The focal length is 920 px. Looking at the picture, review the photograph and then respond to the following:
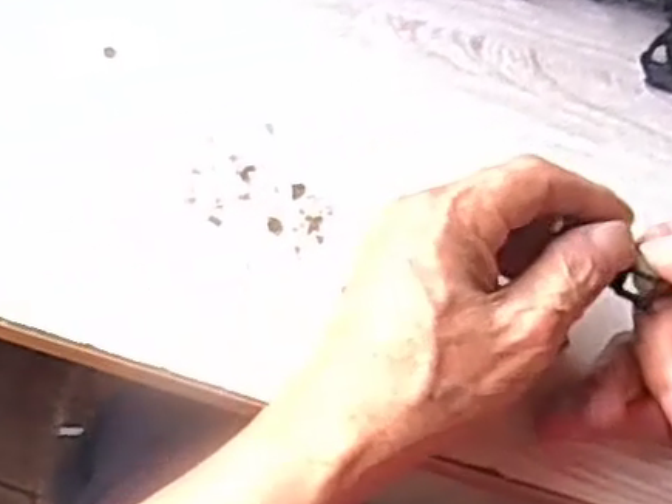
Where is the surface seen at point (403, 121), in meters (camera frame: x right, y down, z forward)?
(0.028, -0.061, 0.445)

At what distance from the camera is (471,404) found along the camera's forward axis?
1.064ft

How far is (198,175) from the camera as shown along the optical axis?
40.5 centimetres

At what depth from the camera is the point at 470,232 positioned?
33.2 centimetres

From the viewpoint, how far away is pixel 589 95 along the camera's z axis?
469mm

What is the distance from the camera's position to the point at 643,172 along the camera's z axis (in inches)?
18.12

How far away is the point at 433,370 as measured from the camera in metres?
0.321

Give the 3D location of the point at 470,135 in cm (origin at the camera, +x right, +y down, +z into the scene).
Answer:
(5.7, -5.5, 44.9)

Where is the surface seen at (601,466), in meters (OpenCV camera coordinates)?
(0.098, 0.083, 0.405)

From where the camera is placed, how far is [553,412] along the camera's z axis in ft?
1.293

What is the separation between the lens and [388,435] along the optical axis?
0.319 m

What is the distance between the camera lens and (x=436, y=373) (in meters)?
0.321
